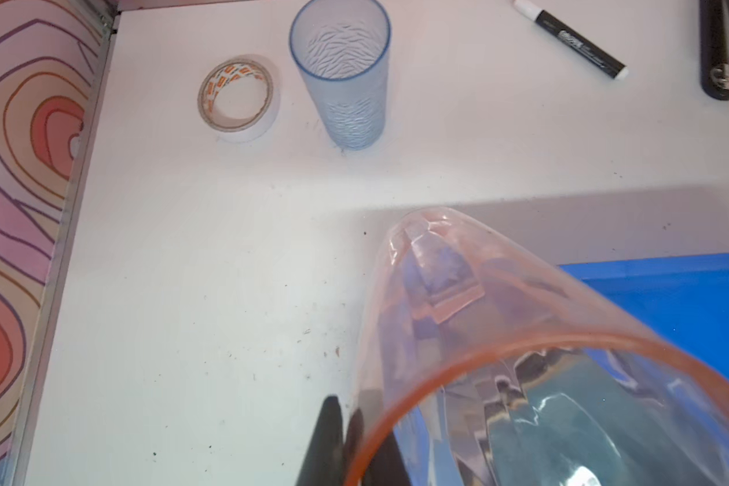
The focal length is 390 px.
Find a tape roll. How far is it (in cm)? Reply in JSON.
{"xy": [237, 99], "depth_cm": 47.2}
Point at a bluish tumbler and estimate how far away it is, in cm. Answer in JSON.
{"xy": [341, 27], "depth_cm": 34.9}
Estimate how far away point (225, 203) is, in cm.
43.4
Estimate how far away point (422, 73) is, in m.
0.455
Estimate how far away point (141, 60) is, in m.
0.506
